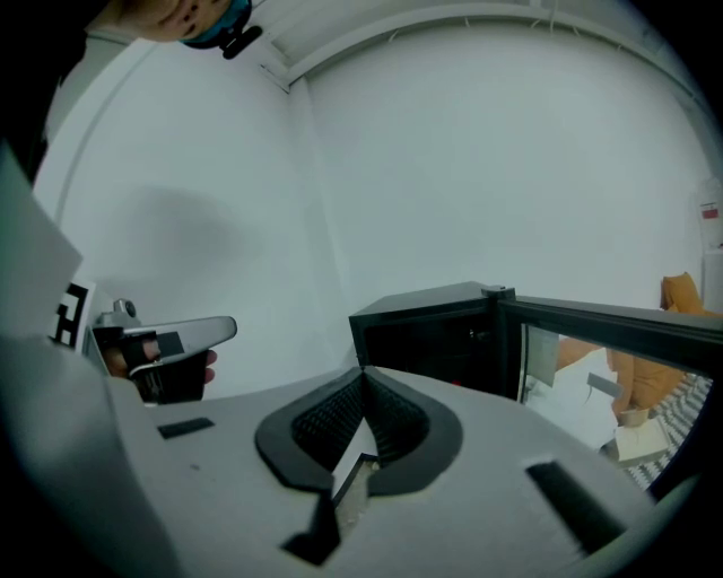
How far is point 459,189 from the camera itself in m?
0.548

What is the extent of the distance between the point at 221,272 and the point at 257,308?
0.527 ft

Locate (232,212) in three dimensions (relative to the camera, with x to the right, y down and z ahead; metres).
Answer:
(-0.444, -0.254, 0.474)

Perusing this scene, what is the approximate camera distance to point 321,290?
0.774 metres

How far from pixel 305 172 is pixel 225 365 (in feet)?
3.016

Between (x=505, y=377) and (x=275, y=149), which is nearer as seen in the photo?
(x=505, y=377)

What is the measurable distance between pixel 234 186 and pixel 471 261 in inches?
36.02

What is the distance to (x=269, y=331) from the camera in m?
0.536

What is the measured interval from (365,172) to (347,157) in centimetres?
14.0

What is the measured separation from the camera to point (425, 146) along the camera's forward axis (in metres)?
0.567

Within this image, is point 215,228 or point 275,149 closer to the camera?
point 215,228

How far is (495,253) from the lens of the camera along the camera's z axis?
1.729ft

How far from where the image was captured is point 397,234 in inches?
26.12

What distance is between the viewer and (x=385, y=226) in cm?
67.7

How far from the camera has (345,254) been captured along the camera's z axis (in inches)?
29.66

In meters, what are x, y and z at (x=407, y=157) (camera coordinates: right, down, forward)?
(0.190, -0.545, 0.605)

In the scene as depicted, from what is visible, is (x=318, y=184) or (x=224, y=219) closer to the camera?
(x=224, y=219)

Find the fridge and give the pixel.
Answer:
[441, 333]
